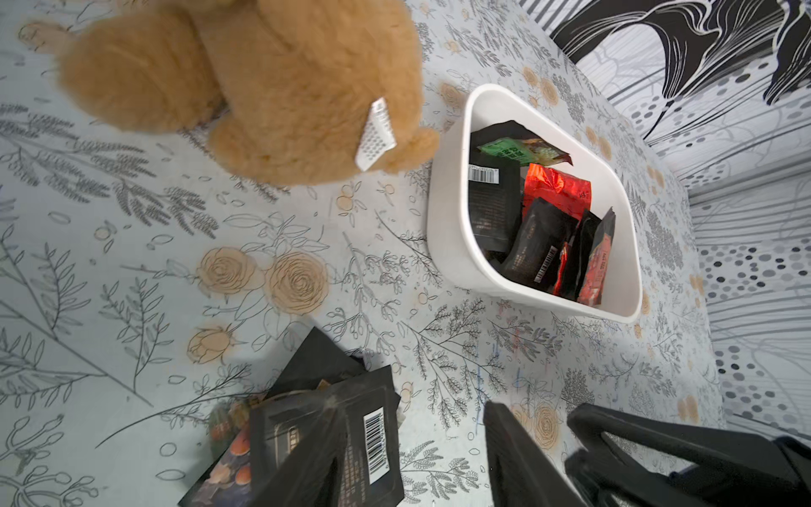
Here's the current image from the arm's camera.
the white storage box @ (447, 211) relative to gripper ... 28 millimetres right, 21 millimetres up and 136 millimetres forward
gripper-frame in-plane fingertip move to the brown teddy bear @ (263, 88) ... 64 millimetres left and 93 millimetres up
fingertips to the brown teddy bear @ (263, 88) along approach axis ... 80 millimetres
